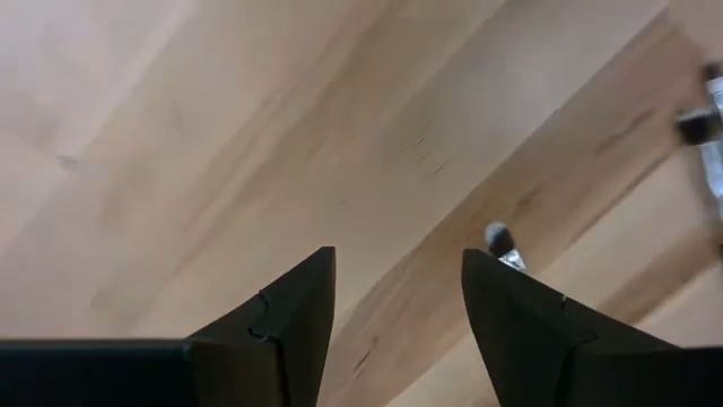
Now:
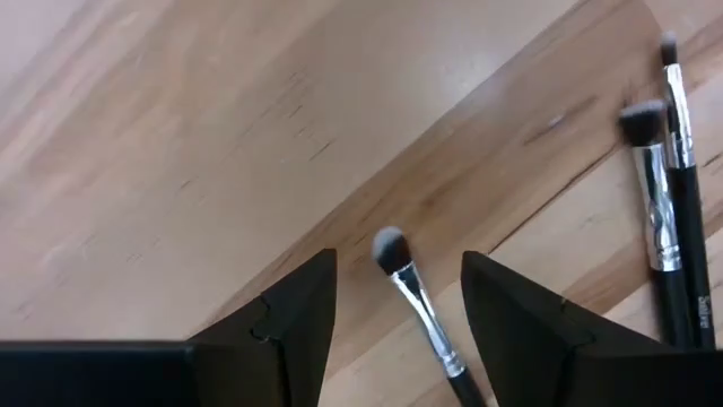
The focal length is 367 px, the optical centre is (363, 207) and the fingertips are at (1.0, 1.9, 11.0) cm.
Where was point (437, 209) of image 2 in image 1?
[532, 207]
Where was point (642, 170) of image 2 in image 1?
[702, 163]
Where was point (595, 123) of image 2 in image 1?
[656, 130]
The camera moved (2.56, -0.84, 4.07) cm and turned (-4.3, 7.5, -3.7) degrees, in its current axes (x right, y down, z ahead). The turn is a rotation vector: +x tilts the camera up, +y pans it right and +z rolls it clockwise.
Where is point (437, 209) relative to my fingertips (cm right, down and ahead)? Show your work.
Same point in image 1: (532, 207)
Lens distortion: small
With the camera's turn undone = (532, 207) rotated by (4.3, -7.5, 3.7) degrees = (478, 189)
Shift in x = 478 - 437 = 41 px
Pixels from centre = 478 - 363 = 115 px
Depth = (focal length * move right - pixels from centre * move ahead) / shift = (367 * 2.56 - 115 * 4.07) / 41 = (939.52 - 468.05) / 41 = 471.47 / 41 = 11.5 cm
Right of the camera = (x - centre x) * depth / focal length = (437 - 363) * 11.5 / 367 = 2.3 cm
Down from the camera = (y - centre y) * depth / focal length = (209 - 207) * 11.5 / 367 = 0.1 cm
Offset = (right, down, depth) - fingertips = (2.3, 0.1, 11.5) - (1.0, 1.9, 11.0) = (1.3, -1.8, 0.5) cm
Between the fingers? maybe
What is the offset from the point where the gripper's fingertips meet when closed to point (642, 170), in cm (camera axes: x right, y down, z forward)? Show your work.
Same point in image 1: (702, 163)
Lens distortion: small, but the point shifts too little to triangulate reliably
Depth ~ 11.3 cm
Right of the camera = (x - centre x) * depth / focal length = (642 - 363) * 11.3 / 367 = 8.6 cm
Down from the camera = (y - centre y) * depth / focal length = (170 - 207) * 11.3 / 367 = -1.1 cm
Offset = (right, down, depth) - fingertips = (8.6, -1.1, 11.3) - (1.0, 1.9, 11.0) = (7.6, -3.0, 0.3) cm
Between the fingers? no
